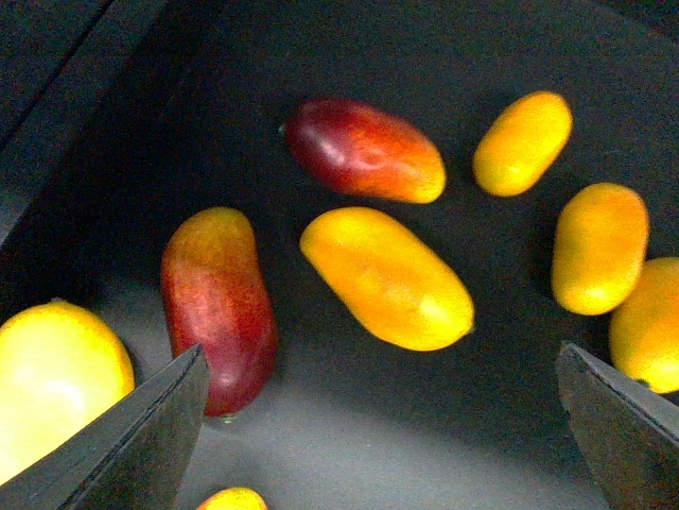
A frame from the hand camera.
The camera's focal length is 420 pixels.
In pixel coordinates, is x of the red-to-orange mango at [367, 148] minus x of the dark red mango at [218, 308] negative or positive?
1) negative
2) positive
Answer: 2
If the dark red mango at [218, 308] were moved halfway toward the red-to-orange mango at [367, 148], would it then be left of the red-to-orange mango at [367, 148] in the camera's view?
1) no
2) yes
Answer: 2
